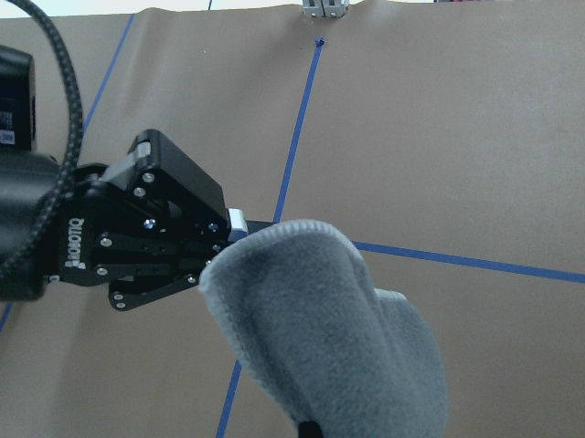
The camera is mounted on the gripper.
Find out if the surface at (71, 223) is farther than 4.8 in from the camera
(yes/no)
yes
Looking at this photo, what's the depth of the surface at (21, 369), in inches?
24.1 in
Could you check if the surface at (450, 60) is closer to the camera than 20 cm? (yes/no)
no
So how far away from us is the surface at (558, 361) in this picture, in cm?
44.4 cm
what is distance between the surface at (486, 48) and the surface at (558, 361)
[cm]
41.9 cm
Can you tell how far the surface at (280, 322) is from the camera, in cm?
18.5 cm
